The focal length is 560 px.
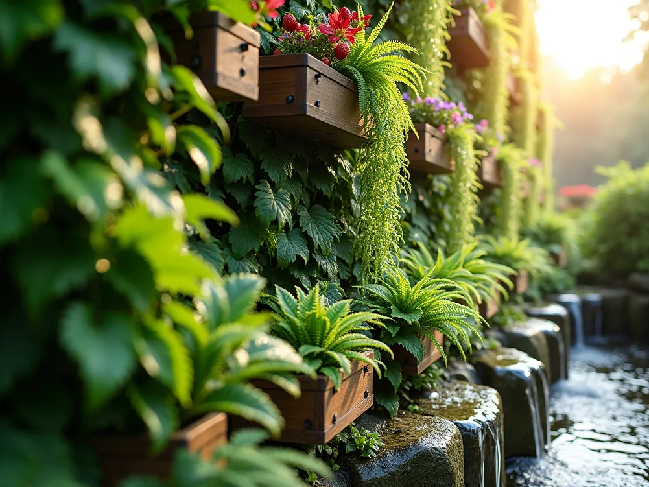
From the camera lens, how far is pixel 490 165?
624 cm

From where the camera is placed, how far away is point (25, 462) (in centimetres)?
118

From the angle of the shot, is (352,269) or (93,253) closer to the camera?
(93,253)

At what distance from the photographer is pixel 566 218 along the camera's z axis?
11522mm

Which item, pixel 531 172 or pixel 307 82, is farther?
pixel 531 172

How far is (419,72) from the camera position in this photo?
4292 mm

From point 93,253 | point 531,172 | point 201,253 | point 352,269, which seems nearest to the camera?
point 93,253

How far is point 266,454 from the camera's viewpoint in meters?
1.49

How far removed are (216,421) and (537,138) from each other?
9944 mm

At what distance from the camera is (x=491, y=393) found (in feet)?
12.1

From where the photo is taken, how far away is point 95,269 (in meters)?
1.37

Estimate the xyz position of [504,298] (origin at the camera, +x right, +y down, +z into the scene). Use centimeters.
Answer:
(215, 66, 676)

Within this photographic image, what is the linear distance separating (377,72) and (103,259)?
1.95 meters

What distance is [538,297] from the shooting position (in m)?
8.02

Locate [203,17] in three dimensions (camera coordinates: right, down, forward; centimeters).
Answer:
(-40, -74, 187)

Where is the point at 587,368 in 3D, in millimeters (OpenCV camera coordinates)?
(3356, 1588, 7193)

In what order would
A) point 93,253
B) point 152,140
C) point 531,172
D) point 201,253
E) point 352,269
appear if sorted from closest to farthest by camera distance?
point 93,253 → point 152,140 → point 201,253 → point 352,269 → point 531,172

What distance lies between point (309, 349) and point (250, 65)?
1105mm

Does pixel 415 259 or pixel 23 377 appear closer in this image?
pixel 23 377

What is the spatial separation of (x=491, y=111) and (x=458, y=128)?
2.33 meters

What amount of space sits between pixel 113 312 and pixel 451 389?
2.93 meters

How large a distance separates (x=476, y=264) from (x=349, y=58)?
2.16 meters

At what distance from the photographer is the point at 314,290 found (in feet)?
8.24
